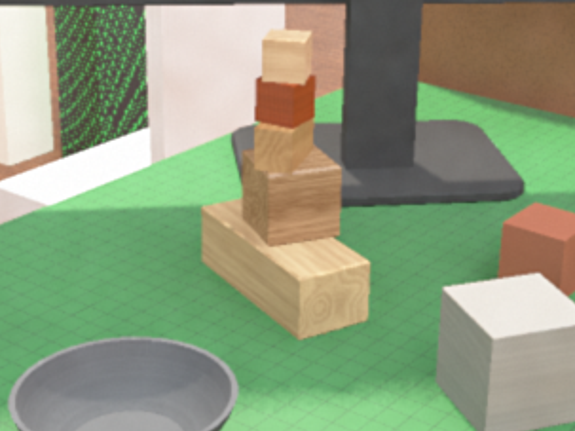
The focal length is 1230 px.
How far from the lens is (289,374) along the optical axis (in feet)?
2.29

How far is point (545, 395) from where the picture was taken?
64.1 centimetres

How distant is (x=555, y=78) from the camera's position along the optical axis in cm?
114.8

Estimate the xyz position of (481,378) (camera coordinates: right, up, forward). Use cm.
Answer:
(10.0, -8.4, 63.4)

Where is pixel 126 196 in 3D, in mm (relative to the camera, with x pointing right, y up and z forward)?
(-121, 14, 937)

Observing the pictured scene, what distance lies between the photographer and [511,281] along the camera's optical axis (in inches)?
26.55

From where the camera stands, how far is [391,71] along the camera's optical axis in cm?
94.0

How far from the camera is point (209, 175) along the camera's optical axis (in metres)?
0.98

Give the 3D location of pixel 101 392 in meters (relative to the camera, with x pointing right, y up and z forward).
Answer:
(-0.098, -0.093, 0.658)

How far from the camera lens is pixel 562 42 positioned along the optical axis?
1.13 metres

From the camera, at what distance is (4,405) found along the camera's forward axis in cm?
66.8

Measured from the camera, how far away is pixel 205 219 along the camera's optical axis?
813 millimetres
